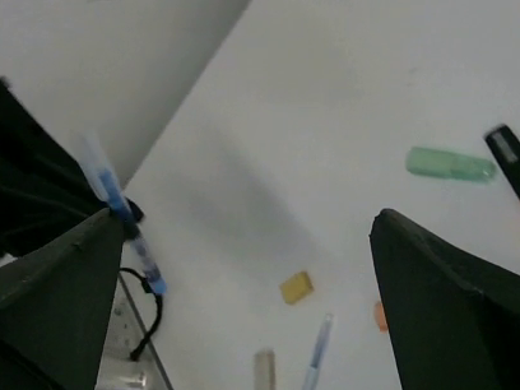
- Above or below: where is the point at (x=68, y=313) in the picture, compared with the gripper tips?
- below
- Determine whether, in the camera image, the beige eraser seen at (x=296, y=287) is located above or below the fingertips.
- below
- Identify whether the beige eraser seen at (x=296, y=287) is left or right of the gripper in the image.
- right
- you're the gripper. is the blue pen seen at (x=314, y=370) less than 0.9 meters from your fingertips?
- yes
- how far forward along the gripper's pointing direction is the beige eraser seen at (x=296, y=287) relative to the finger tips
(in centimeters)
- about 15.9 centimeters
